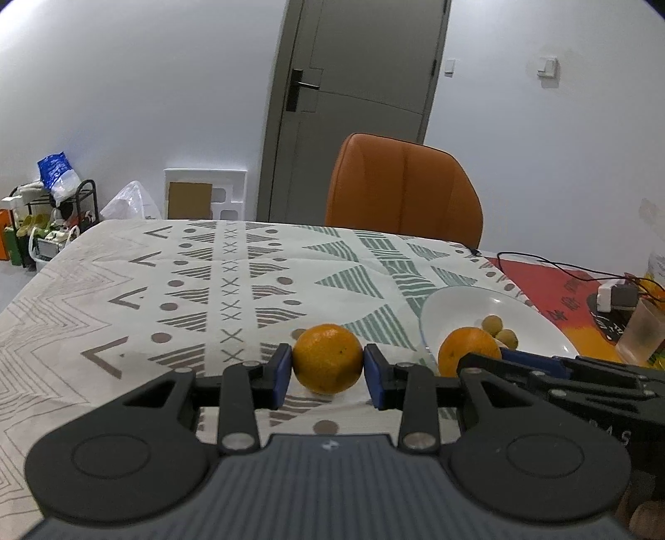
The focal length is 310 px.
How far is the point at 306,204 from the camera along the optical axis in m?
1.738

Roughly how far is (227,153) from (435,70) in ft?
4.197

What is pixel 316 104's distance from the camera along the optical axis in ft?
4.763

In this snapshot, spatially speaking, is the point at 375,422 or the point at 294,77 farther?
the point at 294,77

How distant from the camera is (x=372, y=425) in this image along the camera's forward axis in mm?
213

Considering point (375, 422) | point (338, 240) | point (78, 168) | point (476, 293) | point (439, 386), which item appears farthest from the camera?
point (78, 168)

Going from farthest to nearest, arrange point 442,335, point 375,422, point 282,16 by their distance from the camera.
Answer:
point 282,16 → point 442,335 → point 375,422

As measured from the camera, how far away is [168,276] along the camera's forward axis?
1.064 feet

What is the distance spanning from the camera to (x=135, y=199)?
130.5cm

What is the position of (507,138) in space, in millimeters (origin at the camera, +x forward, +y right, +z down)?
(1022, 728, -569)

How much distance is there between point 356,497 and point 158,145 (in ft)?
5.870

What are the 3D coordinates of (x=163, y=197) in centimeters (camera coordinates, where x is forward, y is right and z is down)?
(152.4, -94.1, -45.1)

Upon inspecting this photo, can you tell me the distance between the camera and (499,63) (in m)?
0.973

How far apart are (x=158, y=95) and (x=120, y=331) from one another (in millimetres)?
1585

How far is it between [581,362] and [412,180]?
74.1 cm

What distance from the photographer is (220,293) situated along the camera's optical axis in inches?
12.41

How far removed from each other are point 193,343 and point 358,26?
1744mm

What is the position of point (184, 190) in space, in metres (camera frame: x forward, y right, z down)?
(1.490, -0.781, -0.466)

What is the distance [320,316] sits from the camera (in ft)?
1.012

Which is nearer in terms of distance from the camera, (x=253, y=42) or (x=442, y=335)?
(x=442, y=335)

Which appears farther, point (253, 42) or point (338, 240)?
point (253, 42)

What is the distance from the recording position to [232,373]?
3.58 inches

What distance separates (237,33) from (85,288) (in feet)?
5.081
